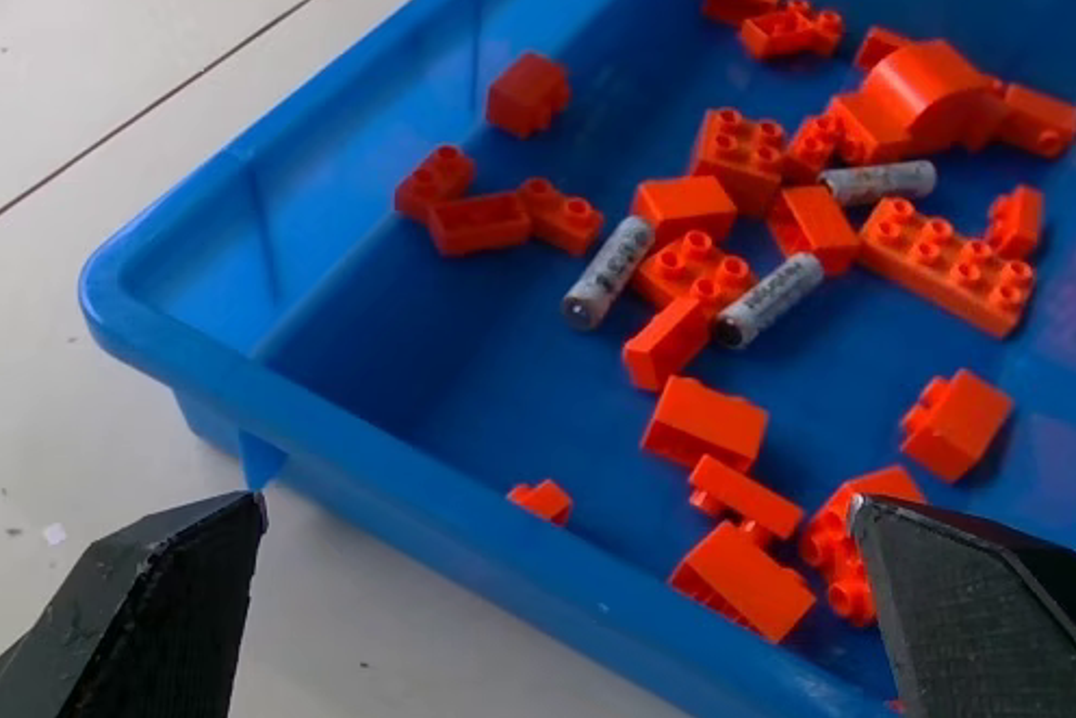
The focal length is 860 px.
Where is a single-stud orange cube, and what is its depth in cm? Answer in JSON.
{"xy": [955, 419], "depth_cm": 24.9}
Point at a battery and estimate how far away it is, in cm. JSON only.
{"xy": [619, 257], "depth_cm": 26.8}
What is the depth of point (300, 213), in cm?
23.8
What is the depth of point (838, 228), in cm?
28.8
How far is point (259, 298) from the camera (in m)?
0.24
